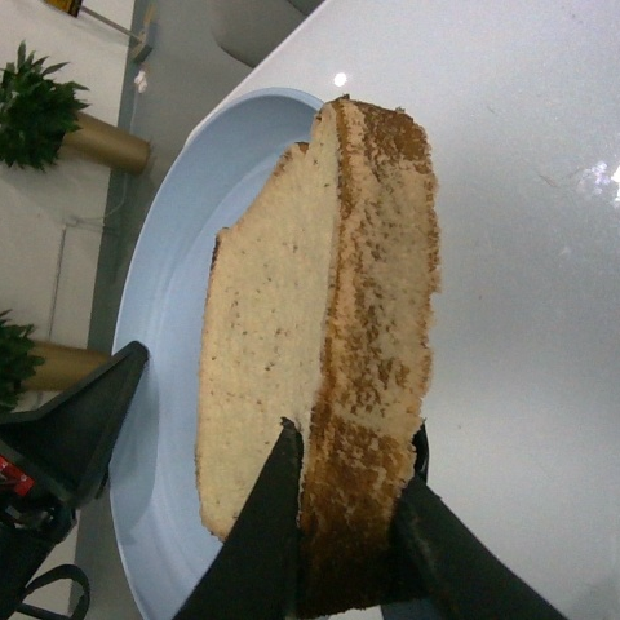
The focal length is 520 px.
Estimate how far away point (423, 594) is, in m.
0.065
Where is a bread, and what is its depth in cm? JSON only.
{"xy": [330, 310], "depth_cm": 7.6}
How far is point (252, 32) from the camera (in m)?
0.884
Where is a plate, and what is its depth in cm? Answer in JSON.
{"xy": [159, 310], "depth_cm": 26.9}
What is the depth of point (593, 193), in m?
0.376
